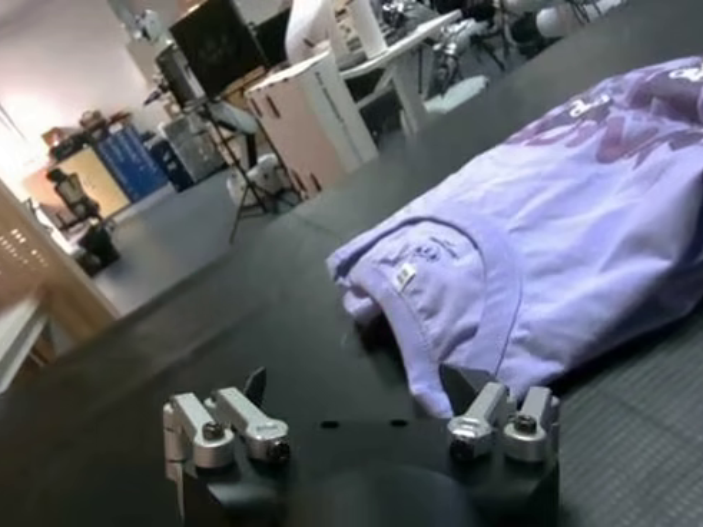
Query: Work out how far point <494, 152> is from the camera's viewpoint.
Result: about 12.8 inches
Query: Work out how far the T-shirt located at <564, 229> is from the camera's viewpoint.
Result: about 9.6 inches
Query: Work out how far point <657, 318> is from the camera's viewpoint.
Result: about 7.9 inches
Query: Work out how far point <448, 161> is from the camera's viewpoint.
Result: about 18.8 inches
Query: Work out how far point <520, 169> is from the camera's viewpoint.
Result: about 11.4 inches
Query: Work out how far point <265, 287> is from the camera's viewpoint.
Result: about 17.0 inches
